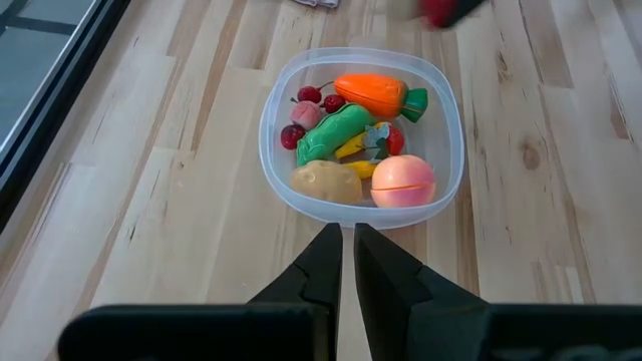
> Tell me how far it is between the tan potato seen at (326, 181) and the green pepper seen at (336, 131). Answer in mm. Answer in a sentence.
The green pepper seen at (336, 131) lies at a distance from the tan potato seen at (326, 181) of about 50 millimeters.
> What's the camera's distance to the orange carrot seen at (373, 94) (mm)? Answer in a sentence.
The distance between the lens and the orange carrot seen at (373, 94) is 305 millimeters.
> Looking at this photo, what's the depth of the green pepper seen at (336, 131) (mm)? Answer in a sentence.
Relative to the camera, the green pepper seen at (336, 131) sits at a depth of 293 millimeters.
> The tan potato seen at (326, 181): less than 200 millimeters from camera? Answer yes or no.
No.
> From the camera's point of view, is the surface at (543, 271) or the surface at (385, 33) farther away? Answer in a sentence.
Of the surface at (385, 33) and the surface at (543, 271), the more distant from the viewpoint is the surface at (385, 33).
